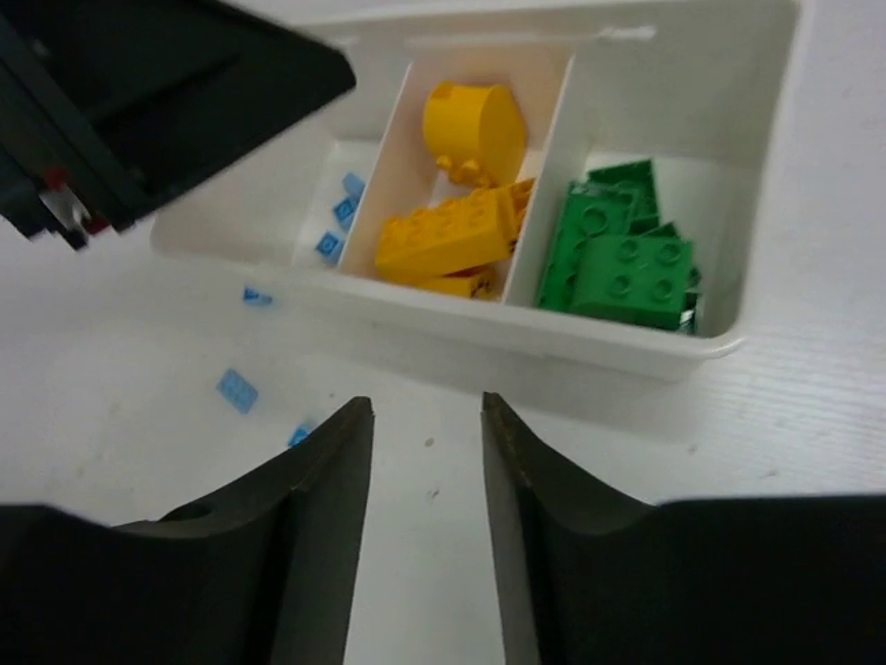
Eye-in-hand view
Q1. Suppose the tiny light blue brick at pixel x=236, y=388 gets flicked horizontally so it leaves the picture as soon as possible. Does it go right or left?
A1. Left.

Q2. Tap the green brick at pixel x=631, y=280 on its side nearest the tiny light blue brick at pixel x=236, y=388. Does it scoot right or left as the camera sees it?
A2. Right.

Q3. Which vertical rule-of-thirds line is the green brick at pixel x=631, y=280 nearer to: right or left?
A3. Right.

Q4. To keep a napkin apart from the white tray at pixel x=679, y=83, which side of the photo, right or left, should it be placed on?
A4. Left.

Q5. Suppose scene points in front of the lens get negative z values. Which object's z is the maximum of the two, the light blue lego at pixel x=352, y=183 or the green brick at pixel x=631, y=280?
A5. The green brick.

